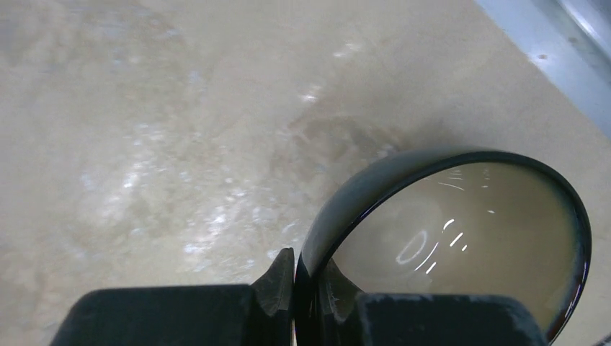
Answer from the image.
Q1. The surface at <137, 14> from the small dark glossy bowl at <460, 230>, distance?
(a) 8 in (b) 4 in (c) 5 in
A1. a

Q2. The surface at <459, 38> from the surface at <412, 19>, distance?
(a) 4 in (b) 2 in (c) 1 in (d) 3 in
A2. c

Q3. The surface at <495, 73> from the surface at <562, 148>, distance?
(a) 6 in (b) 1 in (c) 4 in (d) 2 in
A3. d

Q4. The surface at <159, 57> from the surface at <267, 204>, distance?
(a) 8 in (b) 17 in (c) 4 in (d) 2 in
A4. c

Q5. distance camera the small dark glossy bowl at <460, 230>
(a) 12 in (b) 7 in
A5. b

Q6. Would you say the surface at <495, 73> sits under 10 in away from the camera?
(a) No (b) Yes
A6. b

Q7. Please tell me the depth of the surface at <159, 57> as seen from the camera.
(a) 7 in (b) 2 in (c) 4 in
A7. a

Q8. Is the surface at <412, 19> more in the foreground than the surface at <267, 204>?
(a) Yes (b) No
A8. a

